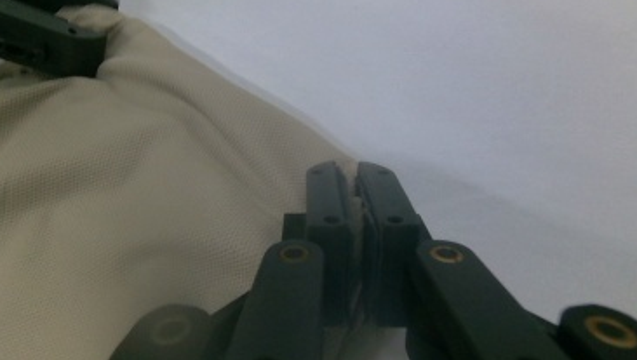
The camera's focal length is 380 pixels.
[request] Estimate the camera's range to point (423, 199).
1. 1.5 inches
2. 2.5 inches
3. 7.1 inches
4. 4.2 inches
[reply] 4
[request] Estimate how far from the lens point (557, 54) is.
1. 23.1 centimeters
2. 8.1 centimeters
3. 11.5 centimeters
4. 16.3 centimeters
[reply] 3
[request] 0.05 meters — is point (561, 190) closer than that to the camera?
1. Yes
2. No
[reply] 2
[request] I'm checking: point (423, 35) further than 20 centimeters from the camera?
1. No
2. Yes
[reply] 1
